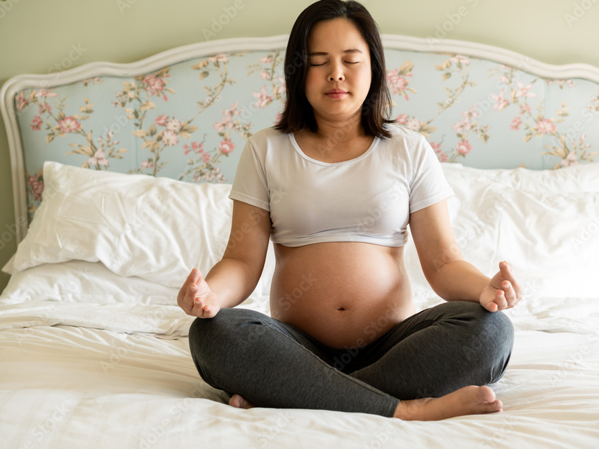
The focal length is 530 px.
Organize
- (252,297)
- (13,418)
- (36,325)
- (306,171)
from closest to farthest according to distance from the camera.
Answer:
(13,418) < (306,171) < (36,325) < (252,297)

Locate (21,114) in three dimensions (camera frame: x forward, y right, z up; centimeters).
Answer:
(199, -103, 41)

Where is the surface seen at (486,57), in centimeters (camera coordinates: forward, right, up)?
(201, 72, 64)

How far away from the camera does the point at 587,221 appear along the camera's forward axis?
5.34 feet

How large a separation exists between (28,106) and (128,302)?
928 mm

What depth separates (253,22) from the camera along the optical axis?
207 cm

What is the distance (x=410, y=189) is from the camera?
109cm

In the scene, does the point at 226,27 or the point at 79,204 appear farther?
the point at 226,27

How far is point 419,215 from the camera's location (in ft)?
3.57

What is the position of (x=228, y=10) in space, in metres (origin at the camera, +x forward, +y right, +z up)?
(2.06, -0.28, 0.83)

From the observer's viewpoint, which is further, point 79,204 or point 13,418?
point 79,204

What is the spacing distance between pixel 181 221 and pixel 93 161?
56 centimetres

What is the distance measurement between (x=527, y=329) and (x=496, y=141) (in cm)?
98

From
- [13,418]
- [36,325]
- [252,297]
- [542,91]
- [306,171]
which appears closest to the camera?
[13,418]

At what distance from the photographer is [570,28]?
6.75 feet

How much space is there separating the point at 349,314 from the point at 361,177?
27 cm

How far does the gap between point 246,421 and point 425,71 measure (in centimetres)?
164

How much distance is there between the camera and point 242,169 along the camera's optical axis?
1124mm

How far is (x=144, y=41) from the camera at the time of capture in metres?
2.07

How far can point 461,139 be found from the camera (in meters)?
2.02

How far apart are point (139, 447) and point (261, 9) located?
180 cm

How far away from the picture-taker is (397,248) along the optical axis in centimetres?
109

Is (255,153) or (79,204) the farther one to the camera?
(79,204)
